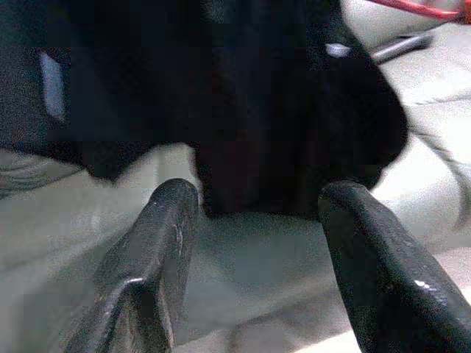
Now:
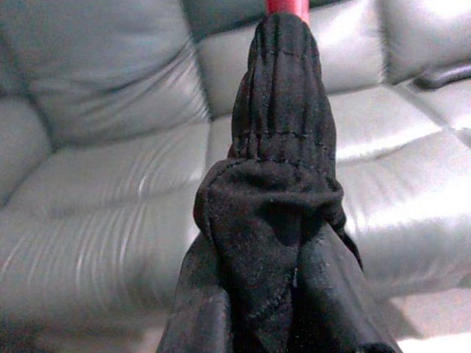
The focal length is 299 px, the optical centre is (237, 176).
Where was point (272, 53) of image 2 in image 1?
moved
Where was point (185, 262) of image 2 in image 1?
on the gripper
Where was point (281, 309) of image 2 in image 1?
moved
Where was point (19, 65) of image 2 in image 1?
out of view
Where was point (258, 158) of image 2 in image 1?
moved
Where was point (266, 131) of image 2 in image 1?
moved
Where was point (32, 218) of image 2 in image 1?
out of view
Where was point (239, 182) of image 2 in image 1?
moved
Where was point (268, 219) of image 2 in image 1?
moved
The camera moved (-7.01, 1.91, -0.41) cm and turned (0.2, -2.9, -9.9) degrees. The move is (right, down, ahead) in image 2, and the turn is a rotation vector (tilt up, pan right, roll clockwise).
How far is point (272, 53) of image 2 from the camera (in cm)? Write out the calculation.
Match in image 1: it moved, so can't triangulate
Depth by eye ≈ 9.0 cm
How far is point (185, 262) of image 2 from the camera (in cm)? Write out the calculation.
Match in image 1: it moves with the camera, so can't triangulate
Depth by eye ≈ 6.9 cm
